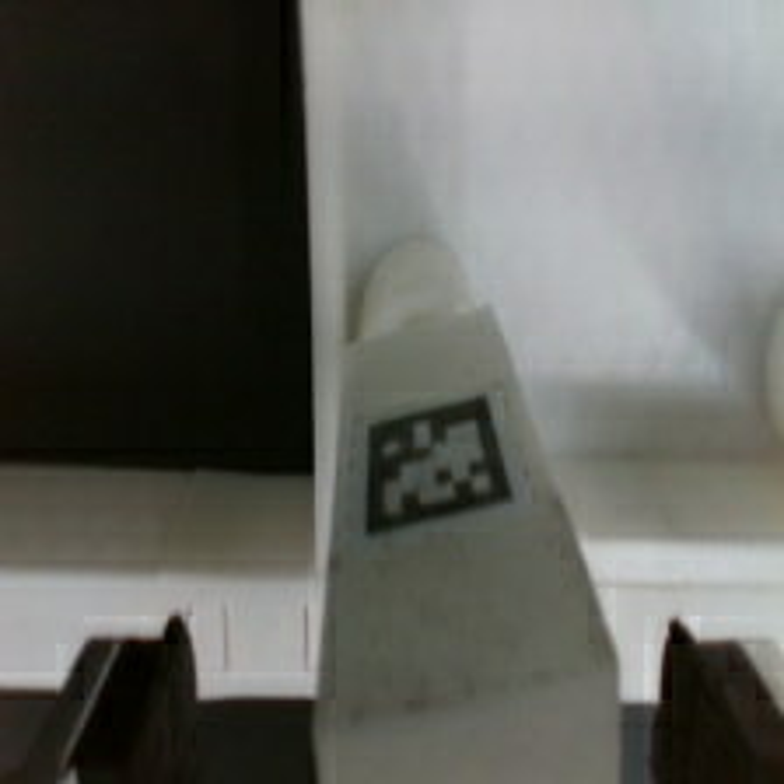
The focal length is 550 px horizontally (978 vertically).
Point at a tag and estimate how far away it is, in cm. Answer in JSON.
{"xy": [435, 463], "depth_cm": 8.6}
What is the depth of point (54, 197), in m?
0.14
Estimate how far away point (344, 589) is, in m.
0.07
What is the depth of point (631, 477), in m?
0.16
